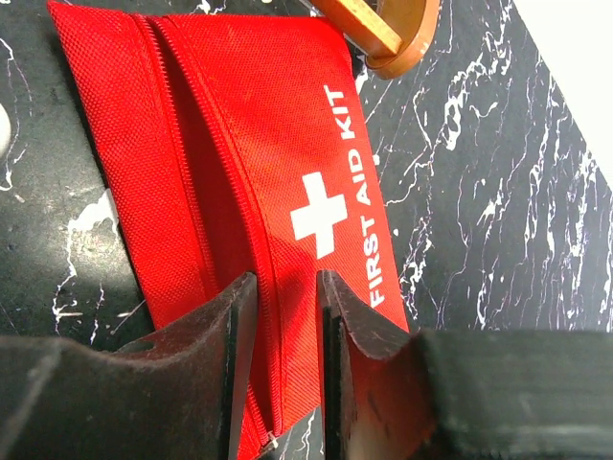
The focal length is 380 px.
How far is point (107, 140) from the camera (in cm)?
13.1
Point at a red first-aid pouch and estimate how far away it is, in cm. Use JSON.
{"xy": [226, 119], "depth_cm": 13.5}
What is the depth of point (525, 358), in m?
0.032
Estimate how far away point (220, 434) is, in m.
0.081
